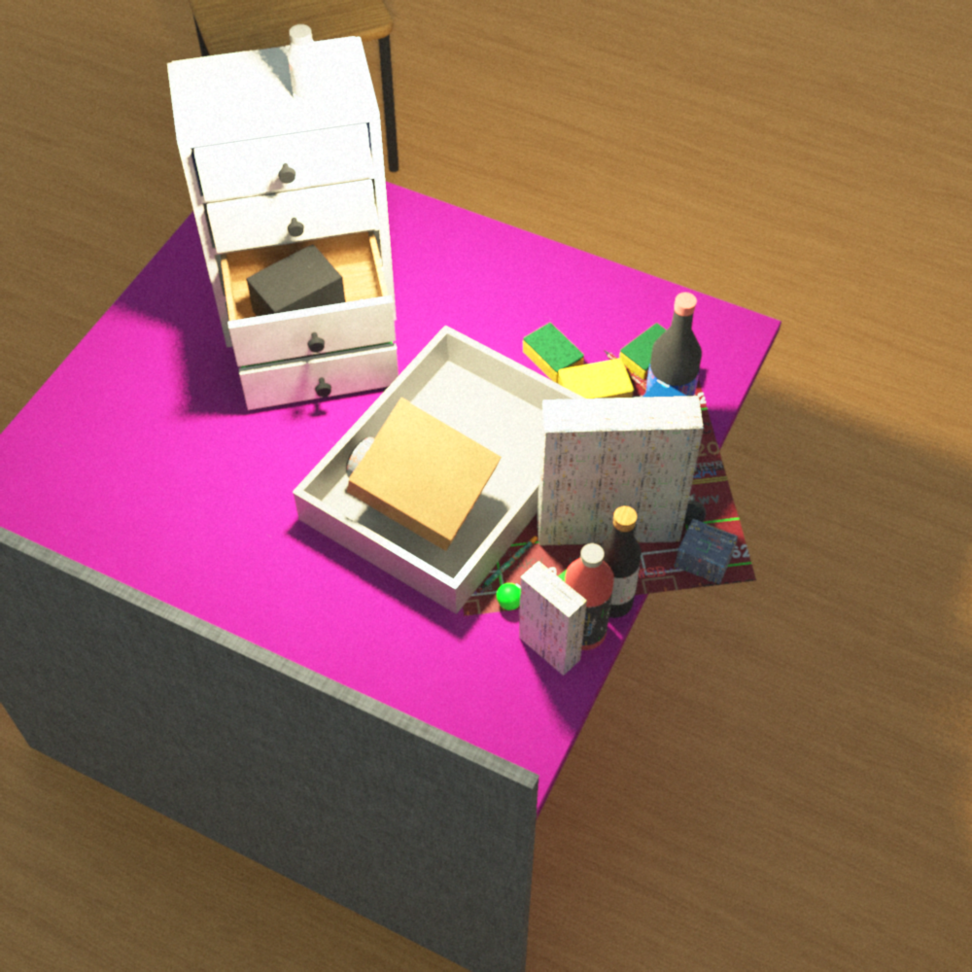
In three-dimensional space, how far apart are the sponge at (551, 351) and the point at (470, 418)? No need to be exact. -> 0.2m
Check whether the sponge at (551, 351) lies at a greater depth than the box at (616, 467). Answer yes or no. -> yes
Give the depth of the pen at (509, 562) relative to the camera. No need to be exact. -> 2.1m
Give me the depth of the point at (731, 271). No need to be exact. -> 3.5m
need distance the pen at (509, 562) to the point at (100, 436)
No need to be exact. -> 0.7m
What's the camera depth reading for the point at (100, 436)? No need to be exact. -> 2.3m
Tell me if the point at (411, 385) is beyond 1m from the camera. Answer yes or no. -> yes
